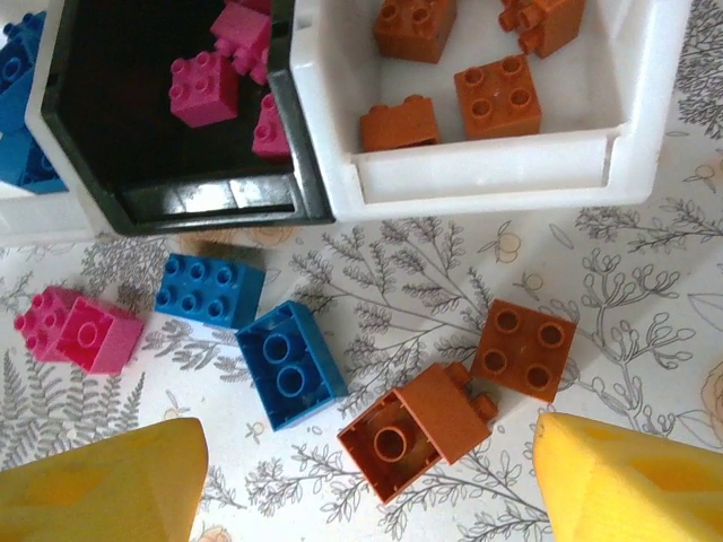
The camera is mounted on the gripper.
| the blue two-stud brick at [290, 364] - width | 0.035 metres |
| 3D dist the upright orange-brown brick at [523, 348] to the floral-patterned desk at [633, 294] | 0.054 metres |
| the overturned orange-brown brick at [412, 435] distance from the blue two-stud brick at [290, 364] | 0.061 metres |
